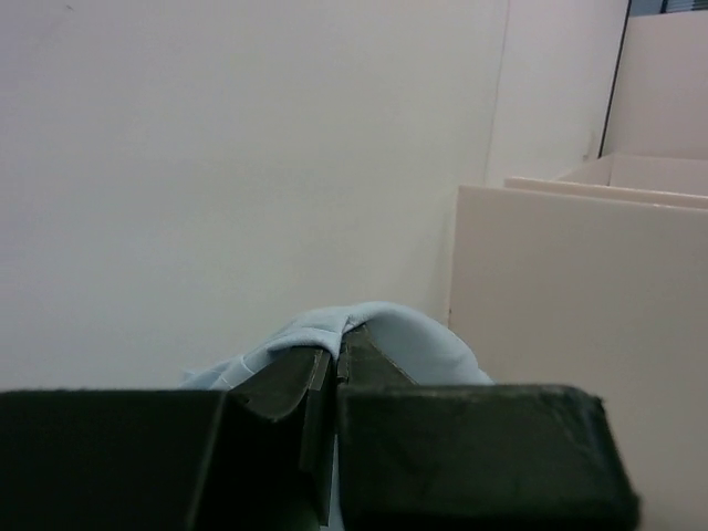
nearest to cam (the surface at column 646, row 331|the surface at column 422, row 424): the surface at column 422, row 424
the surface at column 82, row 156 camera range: 0.318 meters
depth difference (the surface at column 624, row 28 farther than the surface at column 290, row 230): 1.007 meters
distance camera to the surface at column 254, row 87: 0.417 meters
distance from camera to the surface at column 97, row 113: 0.319 meters
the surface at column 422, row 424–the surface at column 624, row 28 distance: 1.949 meters
